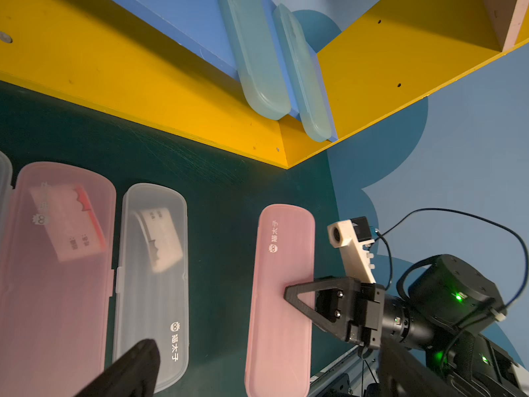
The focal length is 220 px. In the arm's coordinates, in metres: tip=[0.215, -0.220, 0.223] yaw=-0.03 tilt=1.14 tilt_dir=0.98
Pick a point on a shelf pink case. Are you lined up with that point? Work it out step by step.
Shelf pink case: pixel (278, 348)
Spot straight below the gripper: (114, 330)
Offset right in the picture ≈ 0.146 m
Offset up in the picture ≈ -0.021 m
Picture right, in the arm's axes = (cos(yaw), sin(yaw)) = (cos(-0.03), sin(-0.03)) = (1.000, -0.030)
Picture up, in the arm's axes = (-sin(yaw), cos(yaw)) = (0.030, 1.000)
Move = offset right * picture right + offset up * picture up = 0.146 * (1.000, -0.030) + (-0.021) * (0.030, 1.000) = (0.145, -0.025) m
Target = tip + move = (0.215, -0.220) + (0.145, -0.025) = (0.360, -0.245) m
Length of the move = sqrt(0.145^2 + (-0.025)^2) = 0.147 m
Lined up (within 0.02 m)? 0.147 >= 0.02, so no
